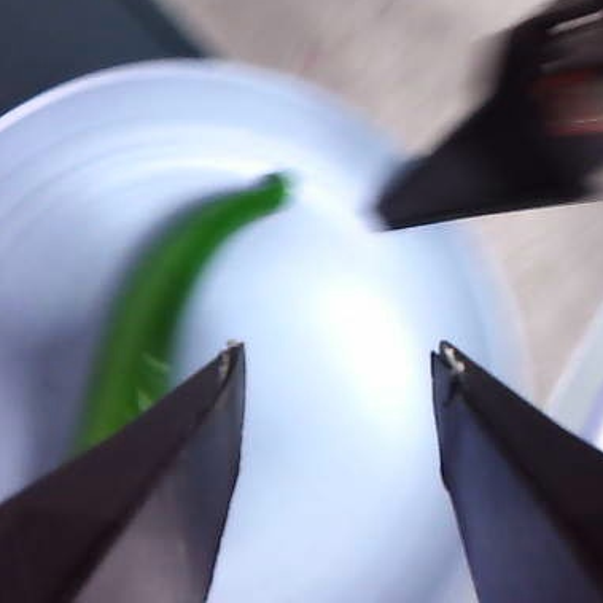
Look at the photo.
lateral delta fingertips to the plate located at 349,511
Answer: 0.3cm right
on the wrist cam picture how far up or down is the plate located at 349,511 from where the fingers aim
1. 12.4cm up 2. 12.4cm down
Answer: 2
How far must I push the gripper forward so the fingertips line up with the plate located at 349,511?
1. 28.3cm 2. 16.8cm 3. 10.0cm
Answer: 3
